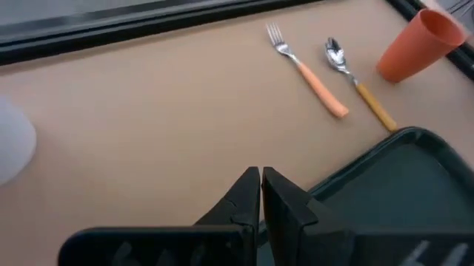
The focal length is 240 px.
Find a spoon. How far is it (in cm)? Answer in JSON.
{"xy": [335, 52], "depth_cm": 41.2}
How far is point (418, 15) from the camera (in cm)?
35.9
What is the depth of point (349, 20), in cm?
49.7
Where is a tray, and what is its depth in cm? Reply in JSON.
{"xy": [402, 188], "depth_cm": 32.8}
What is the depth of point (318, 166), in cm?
31.4
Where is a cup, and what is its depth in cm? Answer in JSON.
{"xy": [432, 36], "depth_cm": 34.5}
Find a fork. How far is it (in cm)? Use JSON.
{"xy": [338, 109], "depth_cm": 35.8}
